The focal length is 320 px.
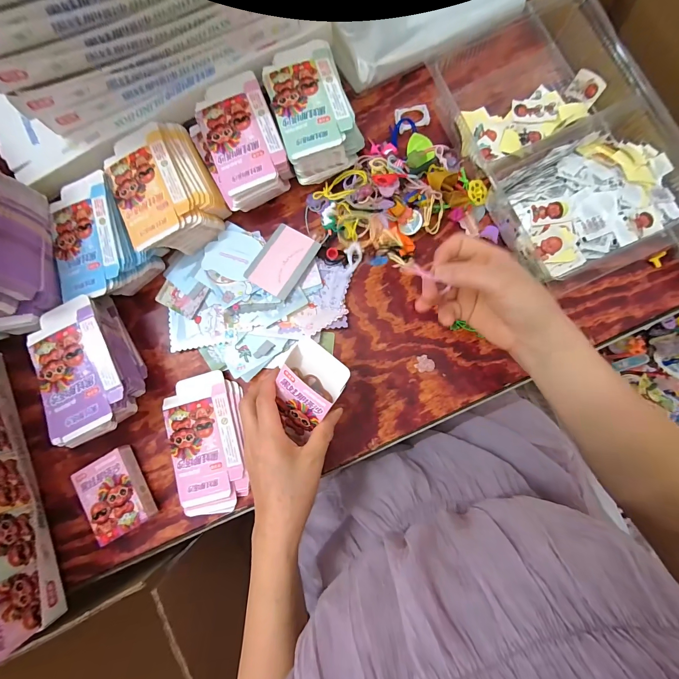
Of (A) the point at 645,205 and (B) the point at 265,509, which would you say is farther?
(A) the point at 645,205

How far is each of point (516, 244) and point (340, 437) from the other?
31.5 cm

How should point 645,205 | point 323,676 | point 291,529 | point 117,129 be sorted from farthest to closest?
point 117,129
point 645,205
point 291,529
point 323,676

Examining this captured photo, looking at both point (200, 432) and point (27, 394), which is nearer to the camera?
point (200, 432)

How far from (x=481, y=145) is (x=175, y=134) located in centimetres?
39.2

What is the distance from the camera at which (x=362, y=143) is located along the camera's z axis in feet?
1.36

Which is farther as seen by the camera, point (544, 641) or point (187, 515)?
point (187, 515)

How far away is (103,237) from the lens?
1.240 ft

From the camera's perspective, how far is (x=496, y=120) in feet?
1.36

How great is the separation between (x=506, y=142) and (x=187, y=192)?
1.331ft

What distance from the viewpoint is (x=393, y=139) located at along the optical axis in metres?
0.42

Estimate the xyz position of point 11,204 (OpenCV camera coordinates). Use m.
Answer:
(-0.363, -0.149, 0.351)

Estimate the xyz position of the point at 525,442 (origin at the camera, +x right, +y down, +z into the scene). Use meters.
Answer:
(0.241, 0.133, 0.412)

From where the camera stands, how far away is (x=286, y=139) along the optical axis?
0.38 metres

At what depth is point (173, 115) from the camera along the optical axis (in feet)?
1.34

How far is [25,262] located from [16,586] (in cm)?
35.2

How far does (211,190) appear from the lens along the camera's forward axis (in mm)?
398

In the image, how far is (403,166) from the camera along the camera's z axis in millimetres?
392

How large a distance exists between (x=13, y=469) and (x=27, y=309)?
19.3cm

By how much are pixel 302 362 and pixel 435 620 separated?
0.23 m

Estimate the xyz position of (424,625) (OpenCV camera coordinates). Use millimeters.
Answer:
(47, 158, 176)

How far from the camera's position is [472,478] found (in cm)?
34.7

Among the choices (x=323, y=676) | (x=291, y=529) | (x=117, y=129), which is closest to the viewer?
(x=323, y=676)
